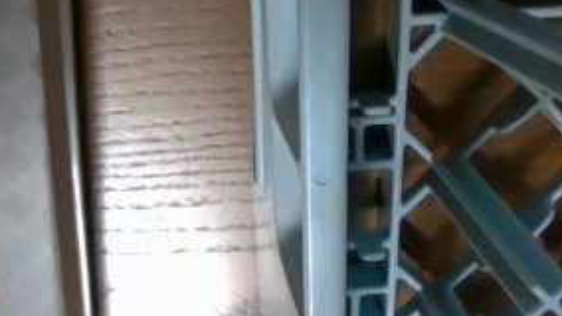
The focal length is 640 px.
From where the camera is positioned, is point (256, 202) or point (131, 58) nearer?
point (131, 58)

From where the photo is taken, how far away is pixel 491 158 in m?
0.237

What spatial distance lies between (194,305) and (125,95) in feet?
0.295

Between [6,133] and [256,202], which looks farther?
[256,202]

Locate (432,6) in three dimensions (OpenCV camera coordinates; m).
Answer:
(0.046, -0.045, 0.201)

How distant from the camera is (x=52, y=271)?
0.239 metres

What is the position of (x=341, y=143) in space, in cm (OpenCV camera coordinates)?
(1.1, -0.3, 12.3)

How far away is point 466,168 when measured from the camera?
0.209 metres

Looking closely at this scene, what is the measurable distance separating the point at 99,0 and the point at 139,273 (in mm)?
103

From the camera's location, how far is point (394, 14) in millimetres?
201

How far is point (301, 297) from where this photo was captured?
0.487 feet

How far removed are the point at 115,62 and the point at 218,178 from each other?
54 millimetres

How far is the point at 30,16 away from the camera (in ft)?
0.668

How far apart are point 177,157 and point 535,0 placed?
0.128m

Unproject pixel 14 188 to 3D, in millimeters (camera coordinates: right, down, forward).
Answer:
(-95, 11, 224)

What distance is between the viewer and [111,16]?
0.208m

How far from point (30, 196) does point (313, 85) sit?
14.6 centimetres

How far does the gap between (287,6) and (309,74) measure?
3.7 centimetres

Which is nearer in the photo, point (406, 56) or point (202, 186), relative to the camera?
point (406, 56)

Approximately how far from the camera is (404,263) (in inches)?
9.52

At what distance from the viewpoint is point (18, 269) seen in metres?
0.237
